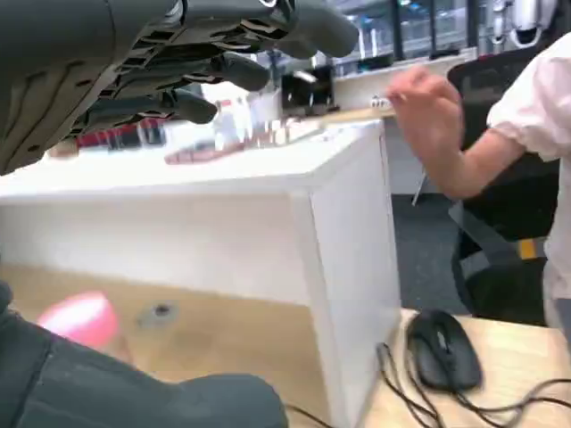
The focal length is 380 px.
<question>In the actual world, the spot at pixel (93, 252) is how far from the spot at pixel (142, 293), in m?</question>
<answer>Roughly 0.147 m in a straight line.</answer>
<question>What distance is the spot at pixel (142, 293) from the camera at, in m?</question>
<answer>Close to 0.633 m.</answer>
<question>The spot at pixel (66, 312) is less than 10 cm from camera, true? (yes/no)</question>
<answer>no</answer>
